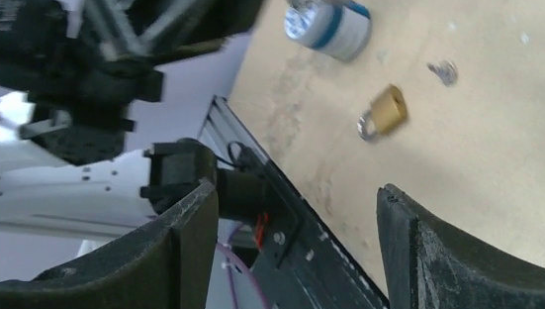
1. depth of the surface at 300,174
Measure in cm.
51.4 centimeters
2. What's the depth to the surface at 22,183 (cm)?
46.0 centimeters
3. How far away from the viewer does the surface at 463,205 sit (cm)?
31.2 centimeters
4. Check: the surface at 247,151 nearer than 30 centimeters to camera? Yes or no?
no
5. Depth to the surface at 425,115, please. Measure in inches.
14.2 inches
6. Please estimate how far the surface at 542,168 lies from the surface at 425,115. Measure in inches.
4.4 inches
